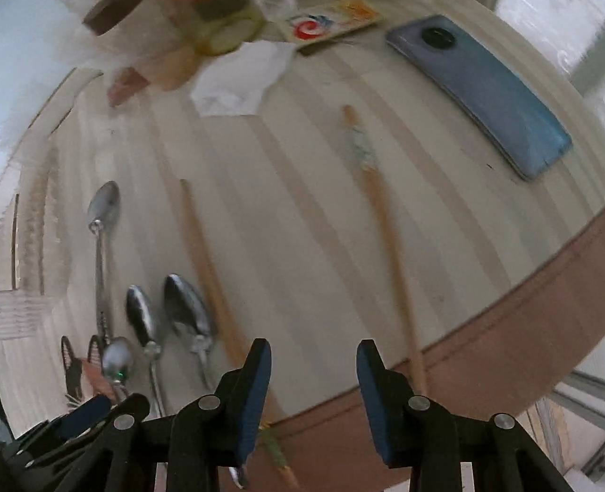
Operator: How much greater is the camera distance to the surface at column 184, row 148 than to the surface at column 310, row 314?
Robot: Around 45 mm.
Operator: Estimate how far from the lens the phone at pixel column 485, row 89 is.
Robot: Around 157 mm.
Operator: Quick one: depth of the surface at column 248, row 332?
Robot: Around 169 mm.
